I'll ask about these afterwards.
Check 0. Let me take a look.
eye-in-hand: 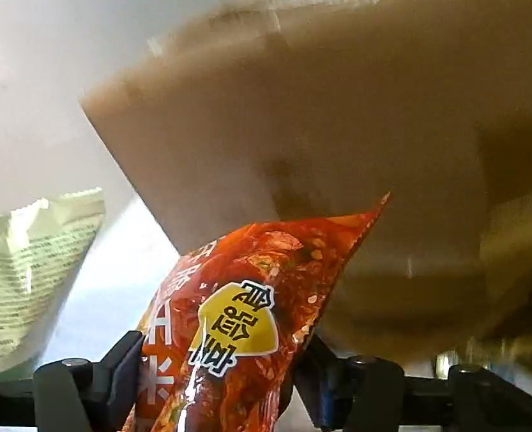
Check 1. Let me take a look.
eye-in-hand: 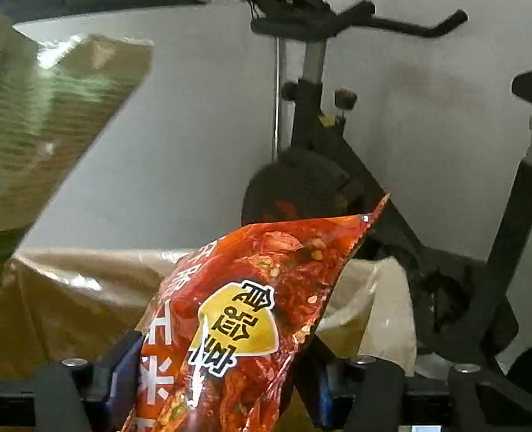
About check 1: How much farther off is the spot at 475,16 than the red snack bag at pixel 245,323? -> 85.9 cm
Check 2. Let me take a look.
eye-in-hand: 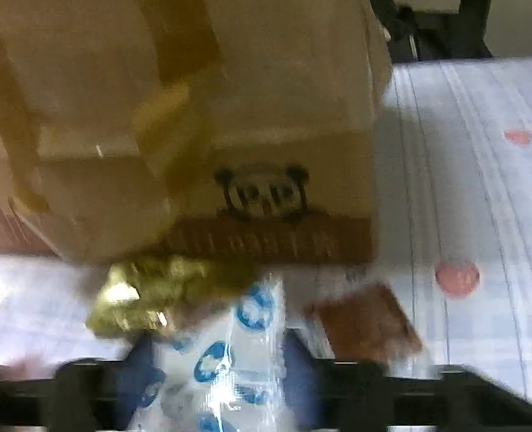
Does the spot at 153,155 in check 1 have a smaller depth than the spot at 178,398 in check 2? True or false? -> False
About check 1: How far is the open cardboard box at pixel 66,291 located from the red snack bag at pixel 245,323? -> 23.9 cm
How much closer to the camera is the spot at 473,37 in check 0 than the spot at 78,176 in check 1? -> 100.2 cm
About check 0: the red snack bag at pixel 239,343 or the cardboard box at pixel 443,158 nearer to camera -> The red snack bag
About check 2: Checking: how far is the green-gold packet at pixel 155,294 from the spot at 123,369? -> 15.4 cm
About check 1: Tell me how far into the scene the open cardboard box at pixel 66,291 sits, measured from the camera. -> 30.7 cm
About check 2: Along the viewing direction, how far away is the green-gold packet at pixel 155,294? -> 24.8 cm
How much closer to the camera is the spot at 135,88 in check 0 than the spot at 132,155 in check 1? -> 100.6 cm
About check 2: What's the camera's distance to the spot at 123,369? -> 9.7 cm
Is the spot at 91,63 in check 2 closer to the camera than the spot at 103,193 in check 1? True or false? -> True
